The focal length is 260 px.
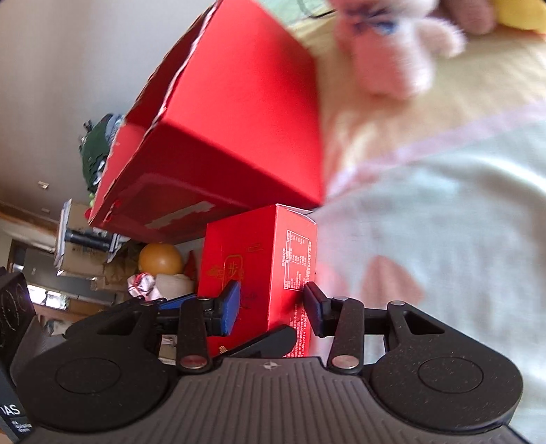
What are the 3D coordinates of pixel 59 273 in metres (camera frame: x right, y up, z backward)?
(-1.188, -0.288, -1.057)

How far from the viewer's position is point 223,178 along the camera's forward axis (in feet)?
0.522

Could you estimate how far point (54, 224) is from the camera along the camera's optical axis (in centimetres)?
180.9

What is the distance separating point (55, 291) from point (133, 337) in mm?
4299

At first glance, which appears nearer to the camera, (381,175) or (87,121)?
(381,175)

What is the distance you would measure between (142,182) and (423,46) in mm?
212

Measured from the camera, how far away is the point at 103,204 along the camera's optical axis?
20.8 centimetres

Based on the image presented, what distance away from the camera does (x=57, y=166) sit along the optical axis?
1.063 meters

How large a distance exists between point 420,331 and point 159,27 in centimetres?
81.2

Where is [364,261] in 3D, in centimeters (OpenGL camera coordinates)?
(5.7, -2.4, -15.4)

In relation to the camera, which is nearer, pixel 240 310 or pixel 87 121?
pixel 240 310

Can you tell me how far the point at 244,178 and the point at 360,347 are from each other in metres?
0.123

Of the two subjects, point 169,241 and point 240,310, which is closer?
point 240,310

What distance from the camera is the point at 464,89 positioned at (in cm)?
12.4

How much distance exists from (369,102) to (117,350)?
0.218 metres

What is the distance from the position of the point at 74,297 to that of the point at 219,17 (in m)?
4.236

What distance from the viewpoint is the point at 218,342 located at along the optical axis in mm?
143

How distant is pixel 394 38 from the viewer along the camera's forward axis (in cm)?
11.9

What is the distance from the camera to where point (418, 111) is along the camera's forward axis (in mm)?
148

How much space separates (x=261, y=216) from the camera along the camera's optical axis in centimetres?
14.5

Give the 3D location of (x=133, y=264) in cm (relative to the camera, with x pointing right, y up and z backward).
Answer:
(-71.3, -21.6, -118.1)

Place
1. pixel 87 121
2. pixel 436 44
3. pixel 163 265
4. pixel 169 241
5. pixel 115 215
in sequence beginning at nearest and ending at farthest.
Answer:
pixel 436 44 → pixel 115 215 → pixel 163 265 → pixel 169 241 → pixel 87 121

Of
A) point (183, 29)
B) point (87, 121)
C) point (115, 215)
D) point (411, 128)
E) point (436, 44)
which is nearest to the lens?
point (436, 44)
